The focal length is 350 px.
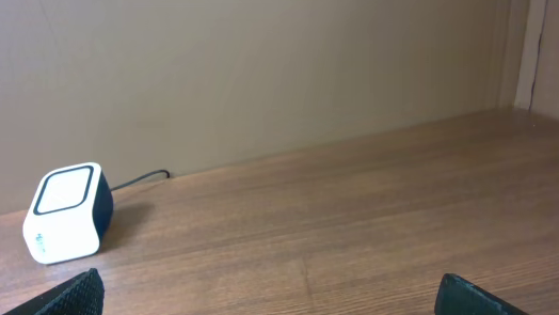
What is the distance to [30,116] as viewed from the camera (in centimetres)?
54.8

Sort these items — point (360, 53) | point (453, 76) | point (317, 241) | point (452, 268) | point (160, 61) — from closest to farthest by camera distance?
point (452, 268) → point (317, 241) → point (160, 61) → point (360, 53) → point (453, 76)

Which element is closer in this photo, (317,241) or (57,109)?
(317,241)

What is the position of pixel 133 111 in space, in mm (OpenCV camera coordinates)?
(-242, -76, 569)

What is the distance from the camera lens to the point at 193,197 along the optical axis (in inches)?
21.40

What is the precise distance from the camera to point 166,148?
603 mm

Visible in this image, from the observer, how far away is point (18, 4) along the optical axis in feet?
1.58

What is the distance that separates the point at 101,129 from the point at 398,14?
526 millimetres

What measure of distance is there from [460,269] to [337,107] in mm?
355

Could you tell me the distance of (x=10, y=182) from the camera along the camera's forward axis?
586 millimetres

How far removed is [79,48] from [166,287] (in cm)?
38.7

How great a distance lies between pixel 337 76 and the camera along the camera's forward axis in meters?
0.59

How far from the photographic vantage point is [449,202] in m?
0.42

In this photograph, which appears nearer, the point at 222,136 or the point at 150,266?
the point at 150,266

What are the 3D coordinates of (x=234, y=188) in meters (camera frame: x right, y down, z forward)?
(-0.072, 0.049, 0.546)

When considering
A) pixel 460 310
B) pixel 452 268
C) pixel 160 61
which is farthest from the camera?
pixel 160 61

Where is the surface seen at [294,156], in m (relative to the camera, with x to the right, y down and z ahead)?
(0.027, -0.002, 0.615)

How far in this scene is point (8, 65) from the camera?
0.51 metres

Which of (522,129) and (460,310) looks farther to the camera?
(522,129)

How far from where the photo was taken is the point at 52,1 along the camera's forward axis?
48.7cm

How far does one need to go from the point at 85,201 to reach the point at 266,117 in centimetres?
30.8

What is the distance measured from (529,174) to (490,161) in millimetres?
53

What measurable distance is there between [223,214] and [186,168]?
6.88 inches
